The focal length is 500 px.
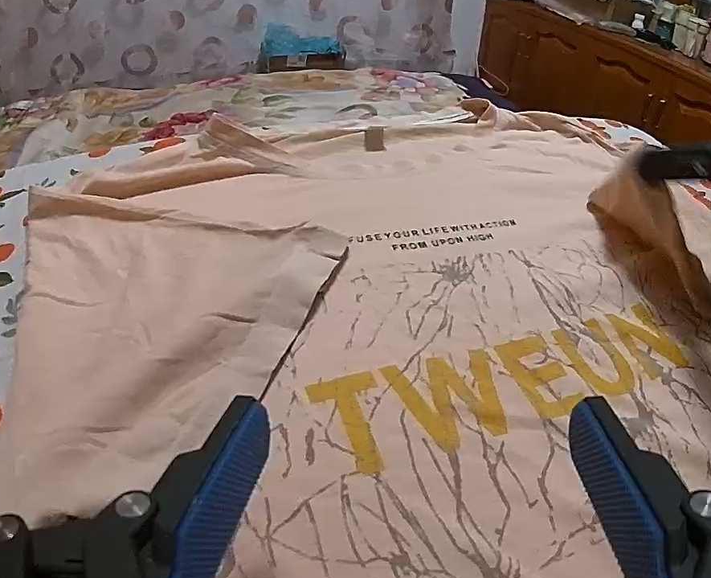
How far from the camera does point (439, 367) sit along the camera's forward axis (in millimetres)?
207

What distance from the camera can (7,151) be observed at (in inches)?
34.15

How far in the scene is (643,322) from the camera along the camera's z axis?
0.227 metres

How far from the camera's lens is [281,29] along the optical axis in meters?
1.852

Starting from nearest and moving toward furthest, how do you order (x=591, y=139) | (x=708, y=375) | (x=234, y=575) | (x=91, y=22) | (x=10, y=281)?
(x=234, y=575)
(x=708, y=375)
(x=10, y=281)
(x=591, y=139)
(x=91, y=22)

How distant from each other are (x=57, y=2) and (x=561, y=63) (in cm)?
204.0

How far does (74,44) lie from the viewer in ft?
5.282

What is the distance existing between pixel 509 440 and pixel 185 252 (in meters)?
0.189

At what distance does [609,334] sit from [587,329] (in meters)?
0.012

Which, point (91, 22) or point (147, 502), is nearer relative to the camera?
point (147, 502)

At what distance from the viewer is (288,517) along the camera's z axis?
15.4cm

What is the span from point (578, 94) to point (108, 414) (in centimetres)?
185.1

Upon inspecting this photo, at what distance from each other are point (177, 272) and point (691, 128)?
147.1 centimetres

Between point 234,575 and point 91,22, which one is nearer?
point 234,575

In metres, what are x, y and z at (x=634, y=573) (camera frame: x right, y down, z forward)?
(0.046, 0.050, 0.065)

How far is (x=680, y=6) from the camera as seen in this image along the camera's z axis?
1378 mm

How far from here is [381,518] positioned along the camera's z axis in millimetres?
155

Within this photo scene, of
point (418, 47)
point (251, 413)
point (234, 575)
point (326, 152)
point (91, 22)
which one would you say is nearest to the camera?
point (251, 413)

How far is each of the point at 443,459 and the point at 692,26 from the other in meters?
1.854

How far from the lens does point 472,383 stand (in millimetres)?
200

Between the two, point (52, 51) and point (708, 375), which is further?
point (52, 51)

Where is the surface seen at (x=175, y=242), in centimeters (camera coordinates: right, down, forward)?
(-10.3, -2.6, 26.8)

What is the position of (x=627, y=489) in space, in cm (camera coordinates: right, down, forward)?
(4.8, 3.7, 7.4)
